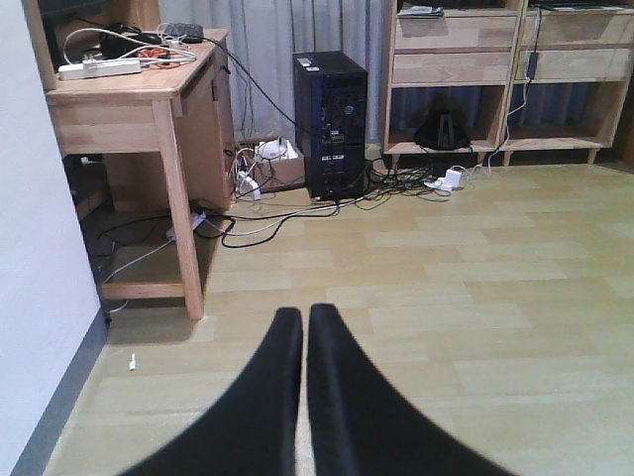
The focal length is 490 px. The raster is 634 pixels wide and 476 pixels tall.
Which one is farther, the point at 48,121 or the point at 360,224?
the point at 360,224

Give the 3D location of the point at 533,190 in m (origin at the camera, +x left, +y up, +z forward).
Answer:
(-1.085, 0.120, 2.355)

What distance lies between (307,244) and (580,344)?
97.7cm

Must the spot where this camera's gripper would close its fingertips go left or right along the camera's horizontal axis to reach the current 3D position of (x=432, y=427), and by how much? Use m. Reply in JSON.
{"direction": "right", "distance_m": 0.017}

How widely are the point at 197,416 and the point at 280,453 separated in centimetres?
127.4

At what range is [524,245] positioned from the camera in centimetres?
191.0

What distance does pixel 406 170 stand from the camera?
259.0 cm

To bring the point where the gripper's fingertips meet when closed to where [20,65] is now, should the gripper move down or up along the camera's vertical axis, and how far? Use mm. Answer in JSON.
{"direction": "up", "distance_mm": 351}

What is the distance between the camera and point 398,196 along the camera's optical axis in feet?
7.630

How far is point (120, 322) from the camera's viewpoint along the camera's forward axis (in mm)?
1541

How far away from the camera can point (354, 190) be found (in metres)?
2.296

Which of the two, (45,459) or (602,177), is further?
(602,177)

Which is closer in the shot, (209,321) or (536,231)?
(209,321)

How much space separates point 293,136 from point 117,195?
3.349ft

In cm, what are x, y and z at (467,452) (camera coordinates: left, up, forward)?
(-2.0, -3.0, 6.2)

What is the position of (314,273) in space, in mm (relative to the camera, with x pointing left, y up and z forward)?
(-31, -206, 1765)

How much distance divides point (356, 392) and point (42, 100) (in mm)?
1270

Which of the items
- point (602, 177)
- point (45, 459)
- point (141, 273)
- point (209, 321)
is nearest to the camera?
point (45, 459)

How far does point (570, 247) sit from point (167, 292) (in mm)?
1493

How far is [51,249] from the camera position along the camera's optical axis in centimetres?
116.5

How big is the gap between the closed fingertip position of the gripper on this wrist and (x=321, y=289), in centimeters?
157.8

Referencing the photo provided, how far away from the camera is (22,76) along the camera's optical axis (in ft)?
3.494

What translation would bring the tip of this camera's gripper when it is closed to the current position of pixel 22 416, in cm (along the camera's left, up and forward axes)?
(59.0, -38.6, 90.6)

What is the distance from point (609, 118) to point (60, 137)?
100.96 inches

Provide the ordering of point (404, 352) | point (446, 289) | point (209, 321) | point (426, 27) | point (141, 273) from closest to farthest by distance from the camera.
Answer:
point (404, 352), point (209, 321), point (446, 289), point (141, 273), point (426, 27)

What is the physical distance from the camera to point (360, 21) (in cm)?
263.5

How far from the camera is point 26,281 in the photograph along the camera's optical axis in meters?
1.057
